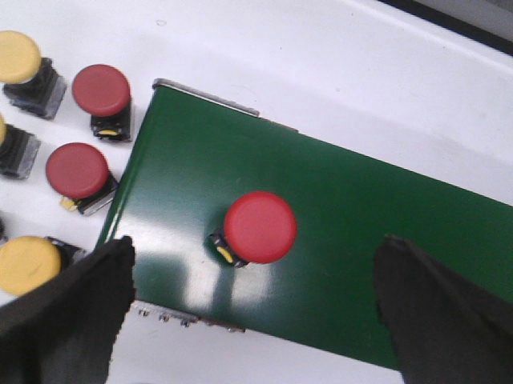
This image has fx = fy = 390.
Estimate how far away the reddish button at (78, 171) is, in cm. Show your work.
Actual size: about 3.7 cm
Endpoints: (56, 149), (97, 190)
Apparent size = sqrt((97 - 56)^2 + (190 - 149)^2) = 58 px
Depth = focal length * actual size / apparent size = 390 * 3.7 / 58 = 24.9 cm
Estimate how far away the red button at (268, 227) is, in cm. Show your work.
Actual size: about 3.8 cm
Endpoints: (224, 227), (296, 227)
Apparent size = 296 - 224 = 72 px
Depth = focal length * actual size / apparent size = 390 * 3.8 / 72 = 20.6 cm
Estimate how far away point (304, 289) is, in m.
0.28
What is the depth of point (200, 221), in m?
0.27
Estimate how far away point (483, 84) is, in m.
0.43
